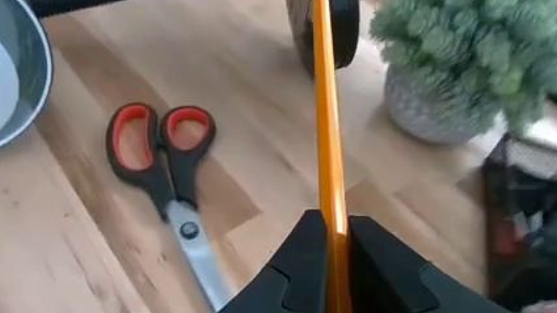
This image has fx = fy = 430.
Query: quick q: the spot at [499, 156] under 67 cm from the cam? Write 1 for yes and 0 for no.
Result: 1
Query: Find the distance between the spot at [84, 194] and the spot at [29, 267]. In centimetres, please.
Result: Close to 5.2 cm.
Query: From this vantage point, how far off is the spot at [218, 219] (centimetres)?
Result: I'd say 26.8 cm.
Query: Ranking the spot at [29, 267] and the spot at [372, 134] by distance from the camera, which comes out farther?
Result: The spot at [372, 134], I'd say.
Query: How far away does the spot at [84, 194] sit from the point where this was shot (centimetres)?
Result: 26.7 cm or so.
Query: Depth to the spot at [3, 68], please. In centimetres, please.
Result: Looks like 25.6 cm.
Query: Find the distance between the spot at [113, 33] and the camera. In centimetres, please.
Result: About 38.3 cm.
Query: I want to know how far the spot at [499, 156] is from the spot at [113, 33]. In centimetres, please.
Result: Around 34.1 cm.
